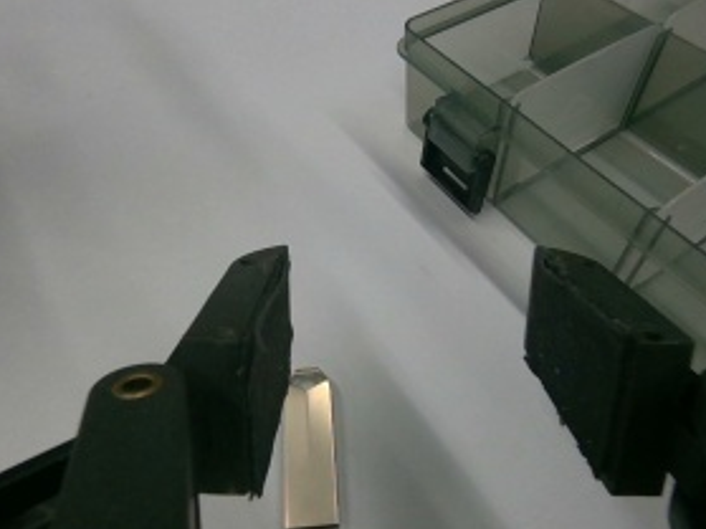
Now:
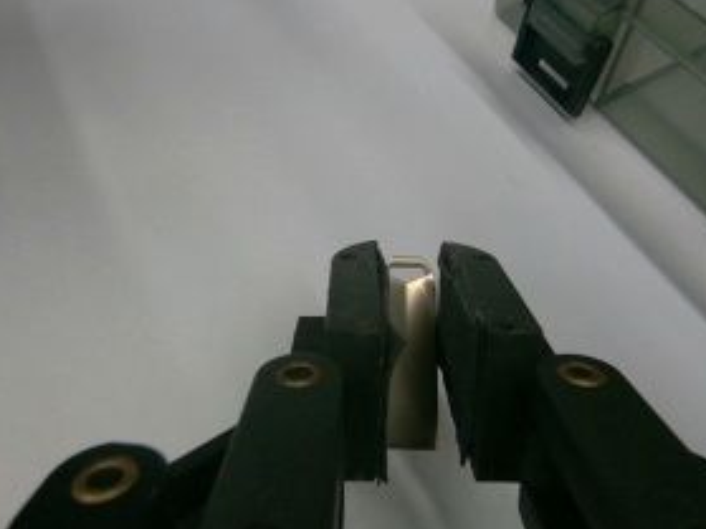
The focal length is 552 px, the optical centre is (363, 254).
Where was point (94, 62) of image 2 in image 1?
[48, 179]
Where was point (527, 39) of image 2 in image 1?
[430, 150]
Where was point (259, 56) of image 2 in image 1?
[200, 170]
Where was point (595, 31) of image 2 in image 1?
[479, 147]
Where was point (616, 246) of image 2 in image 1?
[514, 325]
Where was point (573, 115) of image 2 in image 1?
[474, 212]
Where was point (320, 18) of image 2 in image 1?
[254, 135]
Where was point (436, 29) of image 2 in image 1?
[356, 141]
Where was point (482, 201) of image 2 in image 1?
[398, 291]
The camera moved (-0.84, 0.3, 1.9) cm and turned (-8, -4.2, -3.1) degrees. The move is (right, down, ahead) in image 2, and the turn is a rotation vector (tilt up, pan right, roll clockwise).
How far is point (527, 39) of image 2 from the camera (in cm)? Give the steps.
Same point in image 1: (430, 150)
Lens distortion: small
With the camera's turn undone = (430, 150) rotated by (8, 4.2, 3.1) degrees = (483, 71)
Parallax in x = 483 - 527 = -44 px
Pixels from centre = 483 - 363 = 120 px
Depth = (focal length × move right - pixels from centre × move ahead) / parallax = (552 × (-0.84) - 120 × 1.9) / (-44) = (-463.68 - 228) / (-44) = -691.68 / (-44) = 15.7 cm
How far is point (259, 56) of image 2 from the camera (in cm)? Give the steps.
Same point in image 1: (200, 170)
Lens distortion: small
With the camera's turn undone = (200, 170) rotated by (8, 4.2, 3.1) degrees = (246, 83)
Parallax in y = 83 - 56 = 27 px
Pixels from centre = 83 - 254 = -171 px
Depth = (focal length × move down - pixels from centre × move ahead) / parallax = (552 × 0.3 - (-171) × 1.9) / 27 = (165.6 - (-324.9)) / 27 = 490.5 / 27 = 18.2 cm
